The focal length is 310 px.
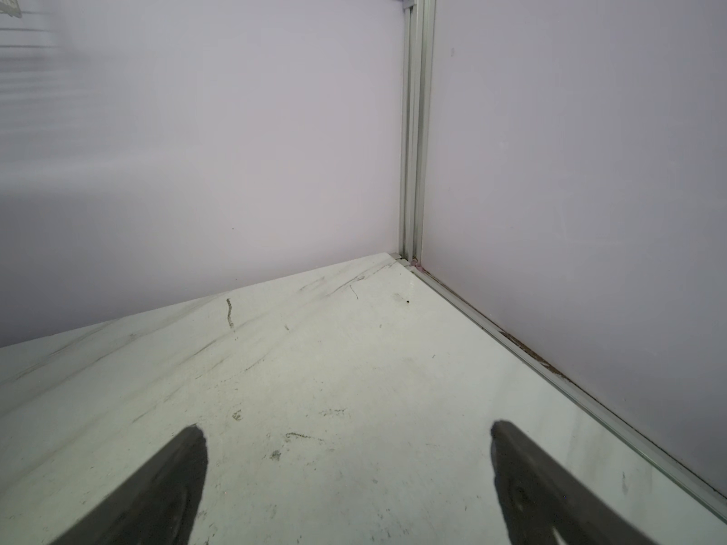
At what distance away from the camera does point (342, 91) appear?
43.8 cm

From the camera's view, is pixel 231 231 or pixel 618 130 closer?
pixel 618 130

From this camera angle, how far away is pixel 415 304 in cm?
42.3

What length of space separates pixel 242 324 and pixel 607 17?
18.06 inches

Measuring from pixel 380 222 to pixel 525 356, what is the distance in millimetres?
303

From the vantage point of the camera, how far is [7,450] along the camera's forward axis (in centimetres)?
24.6

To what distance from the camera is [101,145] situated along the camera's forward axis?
0.341 metres

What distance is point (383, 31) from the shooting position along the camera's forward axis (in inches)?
16.92

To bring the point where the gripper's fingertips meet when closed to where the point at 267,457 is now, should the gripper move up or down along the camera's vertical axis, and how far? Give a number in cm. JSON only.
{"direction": "down", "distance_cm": 9.1}

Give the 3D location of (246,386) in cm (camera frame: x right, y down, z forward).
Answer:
(-11.9, 10.7, 30.5)

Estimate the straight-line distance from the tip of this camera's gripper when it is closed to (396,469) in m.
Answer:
0.174

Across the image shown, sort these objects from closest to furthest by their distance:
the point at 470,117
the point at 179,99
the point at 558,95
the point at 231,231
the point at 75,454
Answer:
1. the point at 75,454
2. the point at 558,95
3. the point at 179,99
4. the point at 470,117
5. the point at 231,231

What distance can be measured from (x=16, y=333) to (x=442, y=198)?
62.4 cm

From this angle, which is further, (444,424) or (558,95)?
(558,95)

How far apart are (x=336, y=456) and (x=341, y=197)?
0.362 m

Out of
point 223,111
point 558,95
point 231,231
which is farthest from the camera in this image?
point 231,231

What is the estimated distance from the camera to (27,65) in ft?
0.946

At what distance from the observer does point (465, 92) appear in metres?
0.408

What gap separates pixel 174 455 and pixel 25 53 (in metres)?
0.439

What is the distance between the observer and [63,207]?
0.348 m

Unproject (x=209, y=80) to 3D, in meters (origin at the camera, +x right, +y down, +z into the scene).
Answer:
(-0.192, -0.223, 0.362)

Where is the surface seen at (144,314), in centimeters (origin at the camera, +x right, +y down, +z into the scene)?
(-30.7, 5.4, 40.9)

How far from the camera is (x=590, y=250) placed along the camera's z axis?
0.320 metres

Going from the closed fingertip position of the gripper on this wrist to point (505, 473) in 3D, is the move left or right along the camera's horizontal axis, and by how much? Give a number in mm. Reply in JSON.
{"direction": "right", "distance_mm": 46}

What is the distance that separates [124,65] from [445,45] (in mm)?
399

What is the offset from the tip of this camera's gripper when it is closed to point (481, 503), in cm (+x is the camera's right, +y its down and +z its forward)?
(8.7, 10.1, 12.6)

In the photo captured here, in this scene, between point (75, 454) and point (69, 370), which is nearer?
point (75, 454)
